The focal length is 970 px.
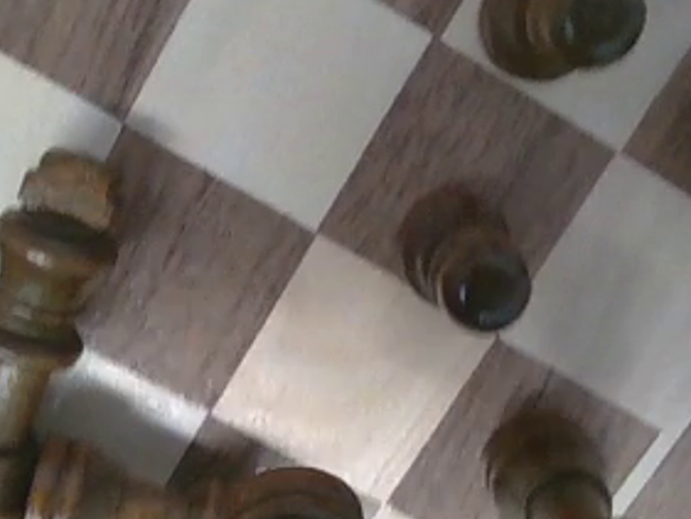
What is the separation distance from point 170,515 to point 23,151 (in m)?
0.05

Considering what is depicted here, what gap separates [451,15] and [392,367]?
4.9 centimetres

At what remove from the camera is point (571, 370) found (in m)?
0.14

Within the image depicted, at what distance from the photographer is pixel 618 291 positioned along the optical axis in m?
0.14

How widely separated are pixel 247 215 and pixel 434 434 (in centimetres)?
4.2

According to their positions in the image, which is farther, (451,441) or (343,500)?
(451,441)

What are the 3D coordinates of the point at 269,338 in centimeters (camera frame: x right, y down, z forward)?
(-1.1, 1.1, 13.6)

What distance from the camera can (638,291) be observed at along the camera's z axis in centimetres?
13.9

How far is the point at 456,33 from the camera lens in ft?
0.42

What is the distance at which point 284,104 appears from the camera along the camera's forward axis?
129mm

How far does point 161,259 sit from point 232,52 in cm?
3.0

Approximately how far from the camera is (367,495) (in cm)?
14.3

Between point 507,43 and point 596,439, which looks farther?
point 596,439

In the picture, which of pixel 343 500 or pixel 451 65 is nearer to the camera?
pixel 343 500

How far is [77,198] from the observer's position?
0.12m

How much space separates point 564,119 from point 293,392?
0.05 meters

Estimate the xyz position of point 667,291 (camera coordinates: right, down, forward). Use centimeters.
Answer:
(4.6, 0.5, 13.9)

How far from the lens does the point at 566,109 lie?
0.13 m

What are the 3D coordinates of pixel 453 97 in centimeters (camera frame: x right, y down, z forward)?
(1.4, -2.2, 13.0)

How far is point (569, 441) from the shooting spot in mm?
137

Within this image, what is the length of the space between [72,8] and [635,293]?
0.284ft
